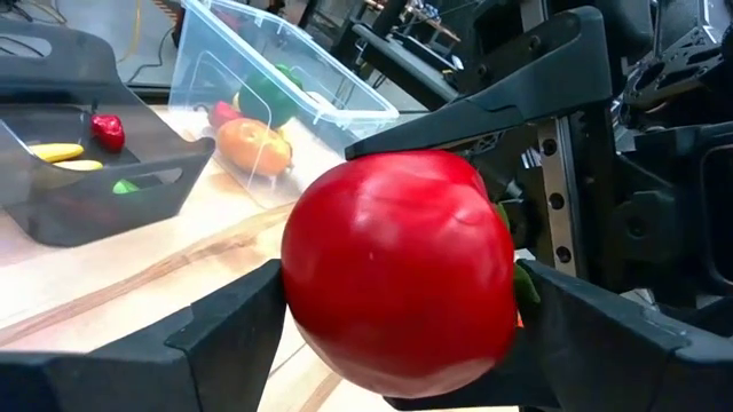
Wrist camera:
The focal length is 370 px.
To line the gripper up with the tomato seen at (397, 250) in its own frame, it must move 0.021 m up.
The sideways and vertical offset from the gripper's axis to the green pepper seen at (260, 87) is 0.124 m left and 0.043 m up.
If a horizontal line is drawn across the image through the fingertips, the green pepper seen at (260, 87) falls above it.
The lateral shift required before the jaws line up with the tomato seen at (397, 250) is 0.004 m left.
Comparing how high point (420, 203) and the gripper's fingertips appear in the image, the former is higher.
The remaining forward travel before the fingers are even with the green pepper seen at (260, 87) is 0.306 m.
